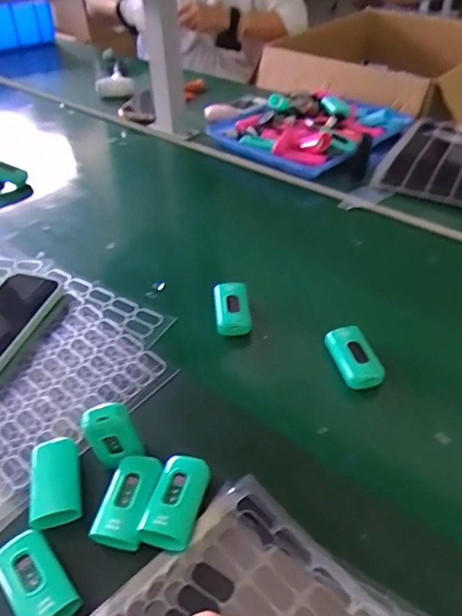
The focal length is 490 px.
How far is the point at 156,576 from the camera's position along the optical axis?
339mm

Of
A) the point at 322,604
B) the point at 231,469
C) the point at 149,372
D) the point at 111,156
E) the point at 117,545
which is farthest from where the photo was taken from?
the point at 111,156

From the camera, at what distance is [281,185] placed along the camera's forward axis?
2.641 feet

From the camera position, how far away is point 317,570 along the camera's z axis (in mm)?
335

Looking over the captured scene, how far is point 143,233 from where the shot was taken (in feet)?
3.10

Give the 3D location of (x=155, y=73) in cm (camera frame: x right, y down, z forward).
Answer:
(-12.0, -37.4, 77.9)

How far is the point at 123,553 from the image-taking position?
1.167 feet

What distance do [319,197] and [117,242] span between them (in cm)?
39.3

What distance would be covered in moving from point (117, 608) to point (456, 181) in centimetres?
67.0

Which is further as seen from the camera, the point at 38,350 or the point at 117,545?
the point at 38,350

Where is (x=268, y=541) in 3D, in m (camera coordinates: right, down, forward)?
(0.027, 0.166, 0.348)

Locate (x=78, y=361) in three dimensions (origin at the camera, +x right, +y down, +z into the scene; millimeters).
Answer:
(-152, 54, 487)

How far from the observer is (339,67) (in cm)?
94.7

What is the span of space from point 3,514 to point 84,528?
0.07 metres

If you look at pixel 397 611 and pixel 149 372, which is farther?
pixel 149 372

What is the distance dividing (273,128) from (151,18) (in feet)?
0.81

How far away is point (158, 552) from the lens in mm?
353

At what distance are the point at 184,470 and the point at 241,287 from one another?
0.738 ft

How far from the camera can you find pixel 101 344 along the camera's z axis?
501 millimetres

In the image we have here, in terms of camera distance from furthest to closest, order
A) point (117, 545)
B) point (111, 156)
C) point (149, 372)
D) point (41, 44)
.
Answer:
1. point (41, 44)
2. point (111, 156)
3. point (149, 372)
4. point (117, 545)

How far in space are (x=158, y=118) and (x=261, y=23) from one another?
0.47m

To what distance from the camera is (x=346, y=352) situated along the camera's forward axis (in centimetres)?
48.0

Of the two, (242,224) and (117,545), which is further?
(242,224)
